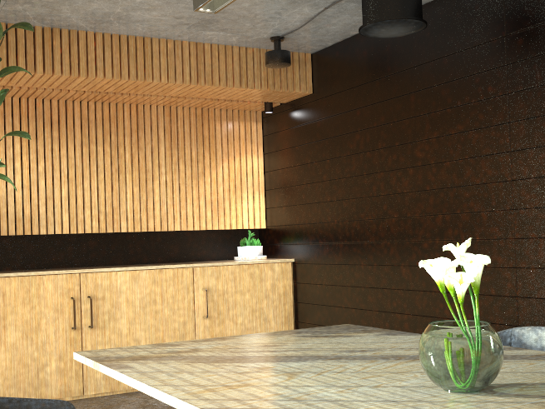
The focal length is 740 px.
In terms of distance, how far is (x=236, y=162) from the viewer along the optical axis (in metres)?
8.81

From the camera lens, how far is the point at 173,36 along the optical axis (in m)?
7.14

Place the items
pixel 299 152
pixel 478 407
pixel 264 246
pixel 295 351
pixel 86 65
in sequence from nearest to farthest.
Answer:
pixel 478 407, pixel 295 351, pixel 86 65, pixel 299 152, pixel 264 246

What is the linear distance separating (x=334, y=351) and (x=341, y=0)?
355 cm

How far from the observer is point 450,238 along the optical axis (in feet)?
20.5

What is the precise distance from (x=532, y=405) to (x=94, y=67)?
214 inches

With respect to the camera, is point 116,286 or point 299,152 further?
point 299,152

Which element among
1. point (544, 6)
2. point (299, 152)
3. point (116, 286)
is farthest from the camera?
point (299, 152)

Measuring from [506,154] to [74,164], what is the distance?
4.43 metres

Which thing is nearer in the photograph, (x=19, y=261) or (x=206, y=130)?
(x=19, y=261)

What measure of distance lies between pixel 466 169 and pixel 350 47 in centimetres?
203

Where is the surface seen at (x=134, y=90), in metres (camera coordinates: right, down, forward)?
(-1.40, -1.16, 7.47)

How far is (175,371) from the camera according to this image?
3.21m

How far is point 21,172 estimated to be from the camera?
25.4 ft

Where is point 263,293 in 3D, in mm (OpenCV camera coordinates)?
(-103, 992, 8198)

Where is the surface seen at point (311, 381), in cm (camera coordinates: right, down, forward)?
(15, 70, 290)

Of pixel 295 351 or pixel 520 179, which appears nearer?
pixel 295 351

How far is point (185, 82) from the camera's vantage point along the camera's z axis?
7300 mm

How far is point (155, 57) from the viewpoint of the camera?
7.15 meters

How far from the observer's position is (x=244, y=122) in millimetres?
8900

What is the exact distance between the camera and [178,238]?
28.2ft

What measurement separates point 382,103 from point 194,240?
2912mm

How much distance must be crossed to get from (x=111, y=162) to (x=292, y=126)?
2.08 m
